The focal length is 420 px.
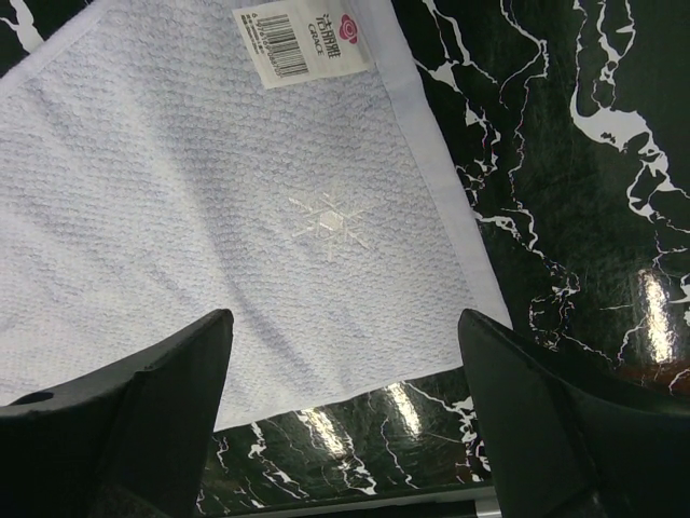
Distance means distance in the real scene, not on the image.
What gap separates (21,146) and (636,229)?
29.0 centimetres

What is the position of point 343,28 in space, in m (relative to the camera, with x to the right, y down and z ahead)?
(-0.002, -0.089, 0.158)

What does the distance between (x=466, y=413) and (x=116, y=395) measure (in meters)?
0.237

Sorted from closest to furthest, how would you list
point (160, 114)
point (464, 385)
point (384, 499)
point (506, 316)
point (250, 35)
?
point (250, 35)
point (160, 114)
point (506, 316)
point (464, 385)
point (384, 499)

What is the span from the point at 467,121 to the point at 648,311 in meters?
0.138

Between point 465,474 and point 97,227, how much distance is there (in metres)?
0.291

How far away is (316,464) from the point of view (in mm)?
320

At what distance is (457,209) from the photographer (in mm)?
193

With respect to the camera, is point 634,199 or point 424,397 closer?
point 634,199

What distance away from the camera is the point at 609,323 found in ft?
0.717

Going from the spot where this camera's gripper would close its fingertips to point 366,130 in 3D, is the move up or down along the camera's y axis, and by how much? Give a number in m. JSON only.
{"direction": "up", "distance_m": 0.076}

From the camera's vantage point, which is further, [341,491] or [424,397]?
[341,491]

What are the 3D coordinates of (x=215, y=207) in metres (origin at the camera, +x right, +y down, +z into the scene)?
(-0.066, -0.027, 0.207)

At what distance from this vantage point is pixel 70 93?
18.4 centimetres

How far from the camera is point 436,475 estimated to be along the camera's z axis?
31.1 cm

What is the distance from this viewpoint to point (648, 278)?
0.202 meters

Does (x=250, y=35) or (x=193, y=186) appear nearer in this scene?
(x=250, y=35)

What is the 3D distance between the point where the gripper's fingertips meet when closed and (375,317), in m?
0.087

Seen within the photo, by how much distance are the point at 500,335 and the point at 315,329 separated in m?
0.145

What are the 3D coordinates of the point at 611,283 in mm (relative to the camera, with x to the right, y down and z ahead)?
(129, 10, 205)

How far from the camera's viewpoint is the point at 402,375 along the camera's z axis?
25.6cm

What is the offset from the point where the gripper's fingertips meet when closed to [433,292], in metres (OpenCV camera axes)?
(0.046, -0.004, 0.072)

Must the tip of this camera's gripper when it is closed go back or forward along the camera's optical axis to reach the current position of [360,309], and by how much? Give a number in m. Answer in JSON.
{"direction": "forward", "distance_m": 0.082}

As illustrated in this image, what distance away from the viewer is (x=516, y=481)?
9.9 cm

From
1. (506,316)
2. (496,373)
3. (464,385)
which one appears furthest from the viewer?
(464,385)

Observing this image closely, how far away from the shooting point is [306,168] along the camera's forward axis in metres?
0.190
